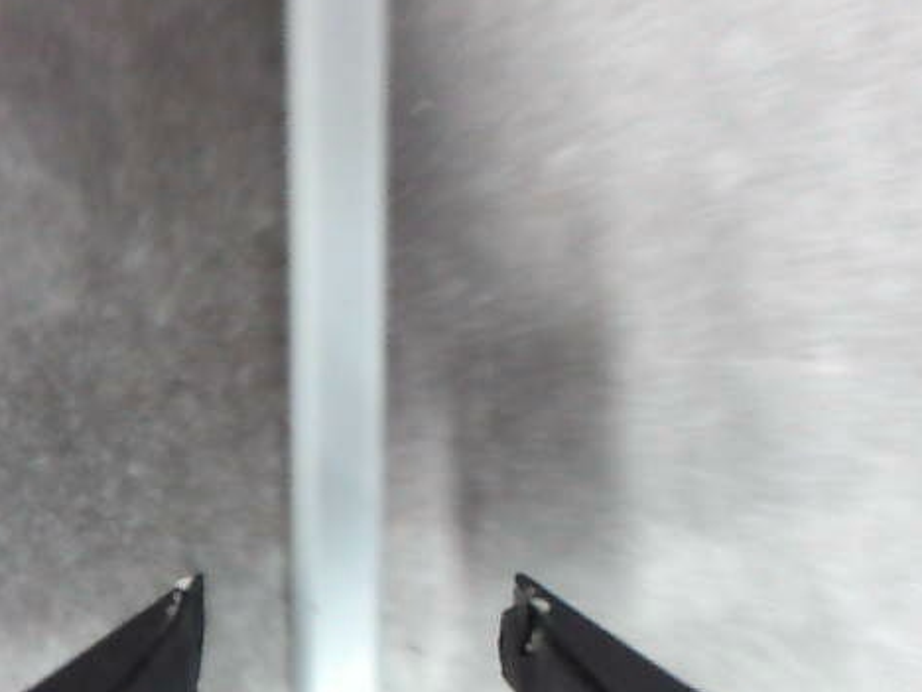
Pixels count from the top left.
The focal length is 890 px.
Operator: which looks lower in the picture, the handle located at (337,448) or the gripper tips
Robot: The gripper tips
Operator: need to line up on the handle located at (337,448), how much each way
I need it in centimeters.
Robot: Left: 0.3 centimetres, then up: 2.2 centimetres
